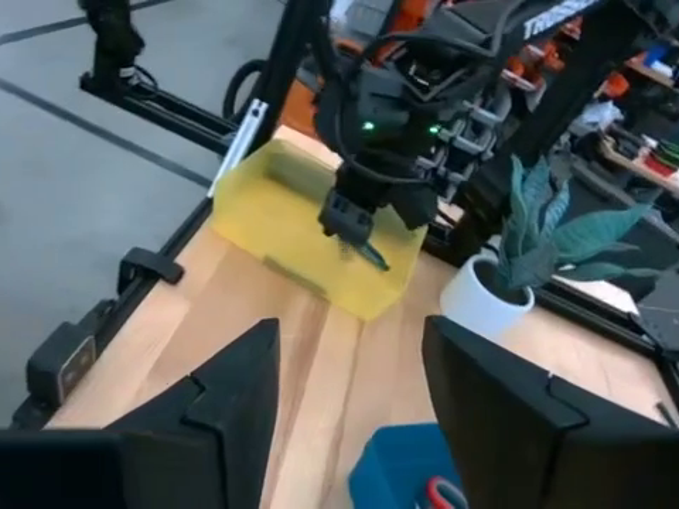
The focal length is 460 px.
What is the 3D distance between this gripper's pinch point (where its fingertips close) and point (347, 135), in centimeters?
32.8

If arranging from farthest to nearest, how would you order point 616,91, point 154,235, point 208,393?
point 616,91, point 154,235, point 208,393

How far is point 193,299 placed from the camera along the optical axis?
1.526ft

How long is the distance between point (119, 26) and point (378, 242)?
457mm

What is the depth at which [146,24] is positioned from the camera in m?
2.82

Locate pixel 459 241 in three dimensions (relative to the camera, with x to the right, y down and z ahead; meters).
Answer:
(0.179, -0.020, 0.710)

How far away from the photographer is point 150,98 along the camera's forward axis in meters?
0.68

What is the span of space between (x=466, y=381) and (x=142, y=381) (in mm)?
363

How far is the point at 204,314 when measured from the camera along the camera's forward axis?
1.499 feet

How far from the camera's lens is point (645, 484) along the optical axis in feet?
0.15

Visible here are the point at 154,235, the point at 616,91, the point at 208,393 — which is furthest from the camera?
the point at 616,91

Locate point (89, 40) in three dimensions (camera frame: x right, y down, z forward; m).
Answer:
(-1.433, -1.230, 2.512)

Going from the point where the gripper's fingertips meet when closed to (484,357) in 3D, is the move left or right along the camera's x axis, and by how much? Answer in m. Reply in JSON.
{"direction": "right", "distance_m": 0.023}

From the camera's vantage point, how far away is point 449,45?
390 millimetres

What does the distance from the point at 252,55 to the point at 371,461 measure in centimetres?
323.6

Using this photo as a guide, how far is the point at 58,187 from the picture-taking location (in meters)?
1.62

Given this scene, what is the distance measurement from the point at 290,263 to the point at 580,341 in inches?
18.60

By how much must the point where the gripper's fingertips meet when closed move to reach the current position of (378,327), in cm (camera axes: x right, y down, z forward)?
(4.3, 6.8, 44.4)

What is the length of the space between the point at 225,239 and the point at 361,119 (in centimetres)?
24.0

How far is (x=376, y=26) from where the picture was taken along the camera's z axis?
2.41 meters

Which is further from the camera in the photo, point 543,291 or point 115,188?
point 115,188

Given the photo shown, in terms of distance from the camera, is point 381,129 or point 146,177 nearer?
point 381,129

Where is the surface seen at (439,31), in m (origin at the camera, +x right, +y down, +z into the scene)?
(0.084, -0.190, 0.397)

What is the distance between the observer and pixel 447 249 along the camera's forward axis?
71.9 cm

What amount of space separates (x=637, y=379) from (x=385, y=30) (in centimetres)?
214.6

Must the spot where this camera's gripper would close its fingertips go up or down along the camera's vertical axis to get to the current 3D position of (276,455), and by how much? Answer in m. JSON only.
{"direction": "down", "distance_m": 0.152}
